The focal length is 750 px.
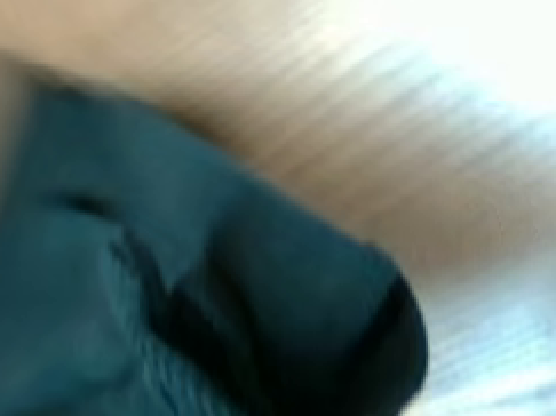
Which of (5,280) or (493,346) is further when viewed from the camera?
(5,280)

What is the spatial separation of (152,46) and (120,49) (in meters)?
0.015

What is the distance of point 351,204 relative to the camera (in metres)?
0.252

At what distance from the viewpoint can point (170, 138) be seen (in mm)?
272

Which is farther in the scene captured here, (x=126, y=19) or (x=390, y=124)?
(x=126, y=19)

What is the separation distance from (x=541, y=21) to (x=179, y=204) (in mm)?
138

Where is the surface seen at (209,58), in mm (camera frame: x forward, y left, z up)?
(267, 25, 55)

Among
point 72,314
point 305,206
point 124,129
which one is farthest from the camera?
point 72,314

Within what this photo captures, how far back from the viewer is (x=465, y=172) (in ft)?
0.772

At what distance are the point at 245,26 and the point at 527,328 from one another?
137mm

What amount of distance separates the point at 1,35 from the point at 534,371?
0.240 meters

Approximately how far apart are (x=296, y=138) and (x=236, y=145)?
2.3 centimetres

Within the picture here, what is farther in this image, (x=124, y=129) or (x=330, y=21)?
(x=124, y=129)

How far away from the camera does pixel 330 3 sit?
24.5 centimetres

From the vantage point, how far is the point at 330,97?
0.250m

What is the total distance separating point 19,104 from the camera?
304 millimetres

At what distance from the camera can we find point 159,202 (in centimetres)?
27.7

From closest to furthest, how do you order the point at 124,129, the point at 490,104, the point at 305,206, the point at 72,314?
the point at 490,104 → the point at 305,206 → the point at 124,129 → the point at 72,314

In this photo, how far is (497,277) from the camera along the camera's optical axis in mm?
236

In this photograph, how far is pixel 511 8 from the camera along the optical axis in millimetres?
222

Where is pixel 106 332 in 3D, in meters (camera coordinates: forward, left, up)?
(0.295, 0.067, -0.048)

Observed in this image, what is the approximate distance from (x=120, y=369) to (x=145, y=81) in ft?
0.368

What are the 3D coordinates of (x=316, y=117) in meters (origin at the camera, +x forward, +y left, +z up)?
(0.253, -0.013, 0.031)
